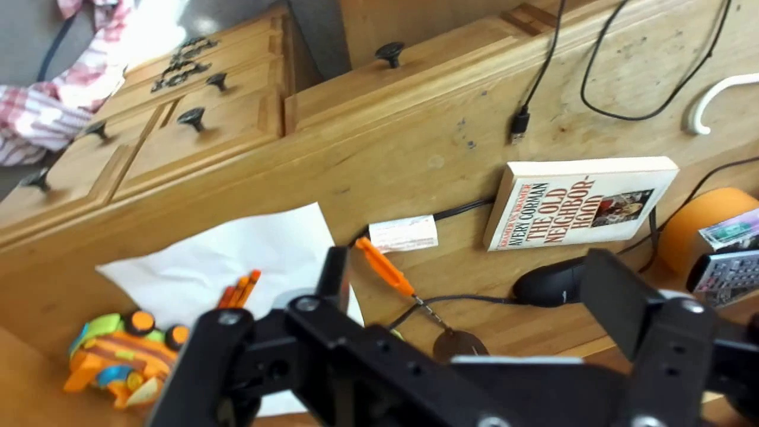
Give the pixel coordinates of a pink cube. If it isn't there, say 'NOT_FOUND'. NOT_FOUND
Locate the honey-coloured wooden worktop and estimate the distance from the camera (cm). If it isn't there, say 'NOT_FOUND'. (x=426, y=165), 41.1 centimeters
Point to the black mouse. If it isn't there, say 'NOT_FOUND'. (x=548, y=285)
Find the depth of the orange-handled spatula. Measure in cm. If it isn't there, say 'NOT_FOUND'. 45.6 centimeters.
